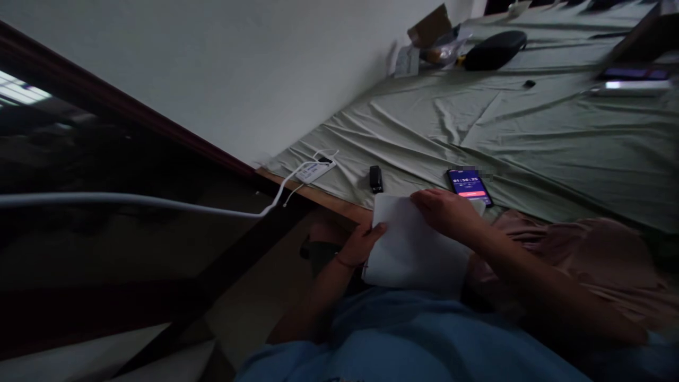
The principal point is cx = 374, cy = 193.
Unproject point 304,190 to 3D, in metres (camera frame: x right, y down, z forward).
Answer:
(-0.249, -0.013, 0.590)

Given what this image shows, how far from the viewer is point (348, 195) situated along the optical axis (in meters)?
0.527

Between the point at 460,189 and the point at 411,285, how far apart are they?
34.3 cm

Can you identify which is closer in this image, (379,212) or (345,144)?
(379,212)

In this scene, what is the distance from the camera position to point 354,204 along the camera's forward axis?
0.500 meters

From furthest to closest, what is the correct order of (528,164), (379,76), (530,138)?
(379,76), (530,138), (528,164)

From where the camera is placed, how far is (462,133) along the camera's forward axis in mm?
592

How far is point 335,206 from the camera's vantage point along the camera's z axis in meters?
0.509

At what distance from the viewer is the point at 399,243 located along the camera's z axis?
34.9 centimetres

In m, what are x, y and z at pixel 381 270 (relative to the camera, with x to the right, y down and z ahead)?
(0.016, 0.232, 0.381)

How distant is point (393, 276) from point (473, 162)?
46.6 centimetres

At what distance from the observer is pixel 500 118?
597 mm

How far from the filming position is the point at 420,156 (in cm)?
56.5

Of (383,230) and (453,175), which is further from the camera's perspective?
(453,175)

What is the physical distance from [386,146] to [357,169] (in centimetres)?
17.1

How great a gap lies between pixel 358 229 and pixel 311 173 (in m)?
0.373

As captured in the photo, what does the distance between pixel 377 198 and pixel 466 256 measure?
0.235 m

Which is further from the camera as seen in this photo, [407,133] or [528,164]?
[407,133]

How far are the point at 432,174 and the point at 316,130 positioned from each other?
661 millimetres

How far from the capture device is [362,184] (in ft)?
1.763

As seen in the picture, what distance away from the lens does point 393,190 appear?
1.649 feet

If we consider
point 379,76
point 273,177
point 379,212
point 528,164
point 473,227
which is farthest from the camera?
point 379,76

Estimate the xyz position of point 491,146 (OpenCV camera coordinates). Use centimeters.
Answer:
(37.2, -19.6, 52.8)
